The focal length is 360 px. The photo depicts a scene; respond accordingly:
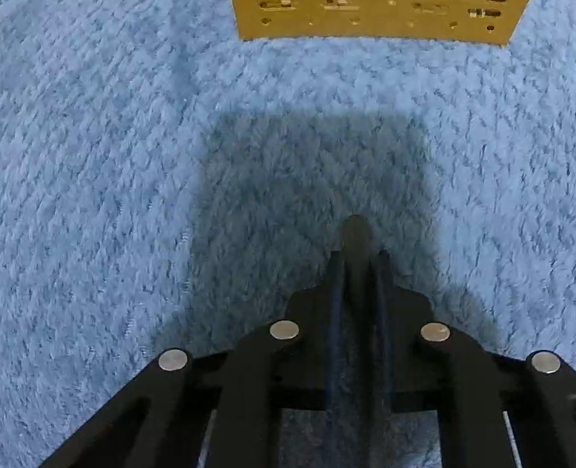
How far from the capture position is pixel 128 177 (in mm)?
150

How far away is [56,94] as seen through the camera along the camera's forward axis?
0.562ft

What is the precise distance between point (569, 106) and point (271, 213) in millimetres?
164

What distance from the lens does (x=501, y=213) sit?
0.423ft

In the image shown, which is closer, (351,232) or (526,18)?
(351,232)

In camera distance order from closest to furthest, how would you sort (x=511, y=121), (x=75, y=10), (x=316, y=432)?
(x=316, y=432) → (x=511, y=121) → (x=75, y=10)

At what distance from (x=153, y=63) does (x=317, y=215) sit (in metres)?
0.122

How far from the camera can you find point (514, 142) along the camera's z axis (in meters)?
0.136

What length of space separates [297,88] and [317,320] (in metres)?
0.109

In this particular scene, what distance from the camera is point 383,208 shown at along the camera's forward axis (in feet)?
0.443

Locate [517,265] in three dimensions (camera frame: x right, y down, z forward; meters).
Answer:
(0.090, 0.016, 0.122)

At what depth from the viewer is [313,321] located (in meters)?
0.088

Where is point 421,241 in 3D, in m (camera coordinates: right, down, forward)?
(0.050, 0.004, 0.130)

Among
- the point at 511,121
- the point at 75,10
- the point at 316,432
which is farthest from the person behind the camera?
the point at 75,10

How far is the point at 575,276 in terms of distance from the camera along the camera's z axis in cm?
11.7

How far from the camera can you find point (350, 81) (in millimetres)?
153

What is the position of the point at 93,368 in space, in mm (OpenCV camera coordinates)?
(-84, 59, 129)

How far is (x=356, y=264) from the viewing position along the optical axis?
0.411 feet

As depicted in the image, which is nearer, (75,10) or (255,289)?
(255,289)

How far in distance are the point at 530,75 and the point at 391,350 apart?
16.7cm

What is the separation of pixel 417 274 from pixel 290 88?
3.87 inches

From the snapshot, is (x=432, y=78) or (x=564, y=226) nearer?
(x=564, y=226)

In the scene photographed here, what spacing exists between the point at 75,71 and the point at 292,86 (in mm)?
139
